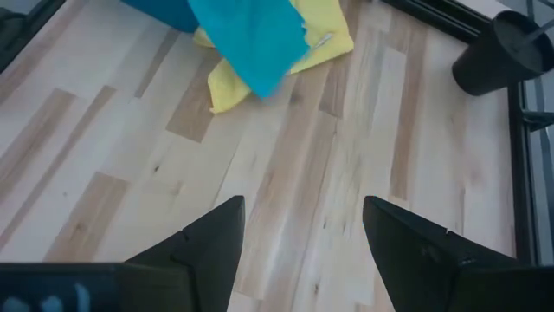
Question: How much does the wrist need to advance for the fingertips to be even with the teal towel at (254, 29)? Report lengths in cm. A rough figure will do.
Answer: About 30 cm.

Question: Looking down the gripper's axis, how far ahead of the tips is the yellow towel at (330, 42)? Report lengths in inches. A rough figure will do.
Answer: About 16 in.

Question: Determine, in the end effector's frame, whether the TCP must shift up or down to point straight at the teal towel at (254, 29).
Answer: Up.

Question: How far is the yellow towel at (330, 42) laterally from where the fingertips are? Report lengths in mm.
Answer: 73 mm right.

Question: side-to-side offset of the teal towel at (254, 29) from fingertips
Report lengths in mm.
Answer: 41 mm left.

